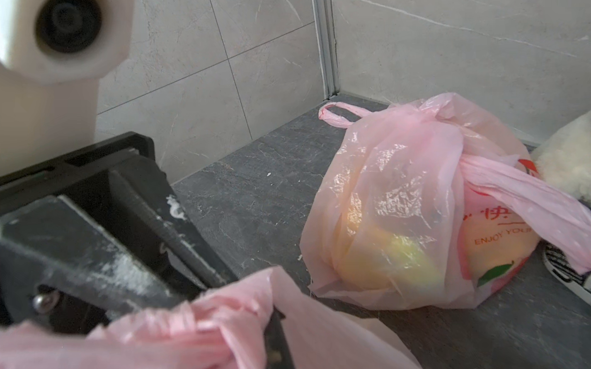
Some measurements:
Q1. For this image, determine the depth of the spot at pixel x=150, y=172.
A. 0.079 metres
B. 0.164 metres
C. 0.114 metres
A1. C

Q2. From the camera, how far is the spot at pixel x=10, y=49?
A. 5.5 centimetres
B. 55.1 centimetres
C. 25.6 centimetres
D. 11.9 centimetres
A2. A

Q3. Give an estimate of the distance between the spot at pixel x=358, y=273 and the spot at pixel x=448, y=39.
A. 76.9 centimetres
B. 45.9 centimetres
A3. B

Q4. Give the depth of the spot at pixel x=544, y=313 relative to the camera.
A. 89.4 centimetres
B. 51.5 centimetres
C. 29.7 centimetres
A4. C

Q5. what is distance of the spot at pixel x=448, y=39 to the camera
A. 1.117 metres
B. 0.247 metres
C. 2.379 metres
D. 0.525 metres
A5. D

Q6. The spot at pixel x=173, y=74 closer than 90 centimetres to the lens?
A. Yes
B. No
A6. A

